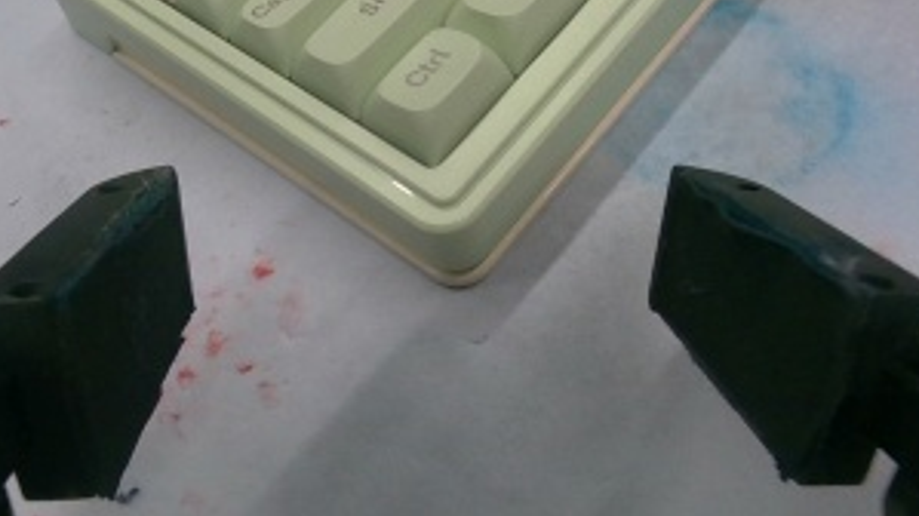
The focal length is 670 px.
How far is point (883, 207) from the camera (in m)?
0.112
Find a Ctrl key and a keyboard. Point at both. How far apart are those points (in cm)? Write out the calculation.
Ctrl key: pixel (434, 93), depth ≈ 11.1 cm
Keyboard: pixel (416, 32), depth ≈ 12.2 cm
Offset in the image plane ≈ 1.4 cm
Depth offset = 12.2 − 11.1 = 1.1 cm
Total distance = √(offset in the image plane² + depth offset²) = √(1.4² + 1.1²) = 1.8 cm
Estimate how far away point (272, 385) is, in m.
0.127
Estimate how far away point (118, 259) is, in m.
0.083
